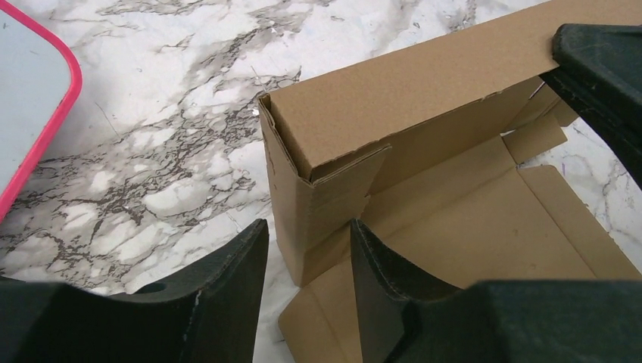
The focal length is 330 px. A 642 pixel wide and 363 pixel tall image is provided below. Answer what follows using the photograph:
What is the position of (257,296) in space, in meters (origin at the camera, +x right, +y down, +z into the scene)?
(-0.024, 0.040, 0.117)

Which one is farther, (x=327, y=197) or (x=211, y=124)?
(x=211, y=124)

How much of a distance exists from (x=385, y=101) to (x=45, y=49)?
0.202 m

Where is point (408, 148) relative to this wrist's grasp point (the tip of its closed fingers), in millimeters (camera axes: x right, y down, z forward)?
(54, -39, 32)

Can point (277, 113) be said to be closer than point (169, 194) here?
Yes

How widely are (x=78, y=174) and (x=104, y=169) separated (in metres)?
0.015

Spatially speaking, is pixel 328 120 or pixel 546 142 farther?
pixel 546 142

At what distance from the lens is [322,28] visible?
291mm

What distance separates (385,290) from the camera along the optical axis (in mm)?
71

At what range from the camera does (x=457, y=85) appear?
10.4 cm

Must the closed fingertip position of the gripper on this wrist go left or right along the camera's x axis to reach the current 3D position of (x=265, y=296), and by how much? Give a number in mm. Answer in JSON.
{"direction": "left", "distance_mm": 28}

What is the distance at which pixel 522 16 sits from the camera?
121 mm

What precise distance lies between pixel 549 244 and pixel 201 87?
0.279 metres

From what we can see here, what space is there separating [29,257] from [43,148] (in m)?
0.062

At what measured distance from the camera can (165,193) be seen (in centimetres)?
20.9

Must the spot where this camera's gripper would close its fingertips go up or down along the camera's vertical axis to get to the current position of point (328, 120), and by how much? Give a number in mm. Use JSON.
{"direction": "up", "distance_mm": 37}

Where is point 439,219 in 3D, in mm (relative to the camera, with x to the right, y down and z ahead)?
(80, 24, 228)

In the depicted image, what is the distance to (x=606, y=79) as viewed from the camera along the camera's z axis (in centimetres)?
10.3

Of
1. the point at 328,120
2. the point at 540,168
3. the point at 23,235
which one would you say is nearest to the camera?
the point at 328,120

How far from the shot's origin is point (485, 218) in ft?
0.766

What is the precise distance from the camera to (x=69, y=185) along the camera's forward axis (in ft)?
0.658

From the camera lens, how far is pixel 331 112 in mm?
95

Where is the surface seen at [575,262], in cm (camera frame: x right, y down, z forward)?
(17.8, 5.5, 23.0)

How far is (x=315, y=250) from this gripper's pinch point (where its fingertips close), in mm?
13

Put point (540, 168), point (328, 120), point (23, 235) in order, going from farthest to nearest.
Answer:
point (540, 168)
point (23, 235)
point (328, 120)

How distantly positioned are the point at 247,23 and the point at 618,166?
34.9 centimetres

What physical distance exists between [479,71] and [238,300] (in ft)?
0.341
